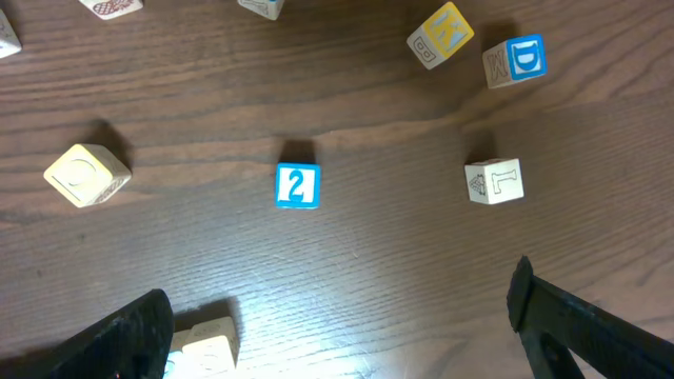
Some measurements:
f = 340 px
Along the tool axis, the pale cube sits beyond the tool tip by twelve centimetres.
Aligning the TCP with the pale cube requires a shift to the left.
